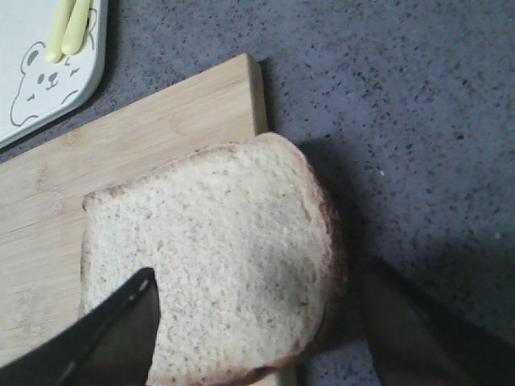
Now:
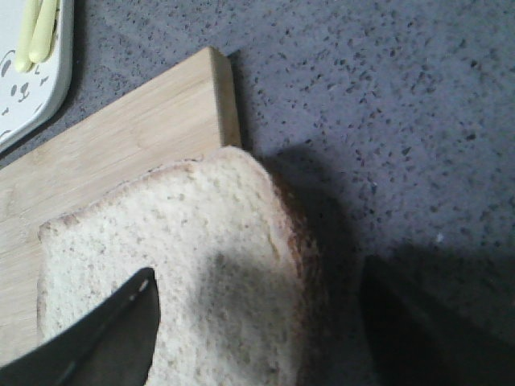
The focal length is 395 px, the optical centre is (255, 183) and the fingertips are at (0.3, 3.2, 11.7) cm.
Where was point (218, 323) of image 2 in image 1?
[257, 270]
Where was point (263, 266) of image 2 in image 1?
[297, 226]
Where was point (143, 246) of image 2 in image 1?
[189, 211]
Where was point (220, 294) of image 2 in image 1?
[259, 248]
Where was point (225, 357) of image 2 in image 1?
[263, 295]
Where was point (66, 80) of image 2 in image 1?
[100, 72]
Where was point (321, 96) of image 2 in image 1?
[340, 100]
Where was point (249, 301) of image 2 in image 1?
[284, 253]
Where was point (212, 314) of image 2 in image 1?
[252, 263]
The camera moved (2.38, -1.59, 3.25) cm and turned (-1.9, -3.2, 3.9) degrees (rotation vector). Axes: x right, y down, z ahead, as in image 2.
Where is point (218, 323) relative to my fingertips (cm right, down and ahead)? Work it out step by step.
Match in image 1: (257, 270)
Lens distortion: small
With the camera's turn undone = (257, 270) rotated by (1.9, 3.2, -3.9) degrees = (284, 255)
Disparity in y = 255 − 323 = -68 px
Pixels from centre = 255 − 183 = 72 px
Depth = (focal length × move down − pixels from centre × move ahead) ÷ disparity = (395 × (-1.59) − 72 × 3.25) ÷ (-68) = (-628.05 − 234) ÷ (-68) = -862.05 ÷ (-68) = 12.7 cm
Right of the camera = (x − centre x) × depth ÷ focal length = (218 − 255) × 12.7 ÷ 395 = -1.2 cm
Down from the camera = (y − centre y) × depth ÷ focal length = (323 − 183) × 12.7 ÷ 395 = 4.5 cm
From the fingertips = (right, down, depth) − fingertips = (-1.2, 4.5, 12.7) − (0.3, 3.2, 11.7) = (-1.5, 1.3, 1.0) cm
Between the fingers? maybe
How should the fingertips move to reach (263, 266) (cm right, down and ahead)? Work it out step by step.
Match in image 1: (297, 226)
Lens distortion: small
With the camera's turn undone = (297, 226) rotated by (1.9, 3.2, -3.9) degrees = (322, 209)
Disparity in x = 322 − 263 = 59 px
Pixels from centre = 322 − 255 = 67 px
Depth = (focal length × move right − pixels from centre × move ahead) ÷ disparity = (395 × 2.38 − 67 × 3.25) ÷ 59 = (940.1 − 217.75) ÷ 59 = 722.35 ÷ 59 = 12.2 cm
Right of the camera = (x − centre x) × depth ÷ focal length = (263 − 255) × 12.2 ÷ 395 = 0.2 cm
Down from the camera = (y − centre y) × depth ÷ focal length = (266 − 183) × 12.2 ÷ 395 = 2.6 cm
From the fingertips = (right, down, depth) − fingertips = (0.2, 2.6, 12.2) − (0.3, 3.2, 11.7) = (-0.1, -0.6, 0.5) cm
Between the fingers? maybe
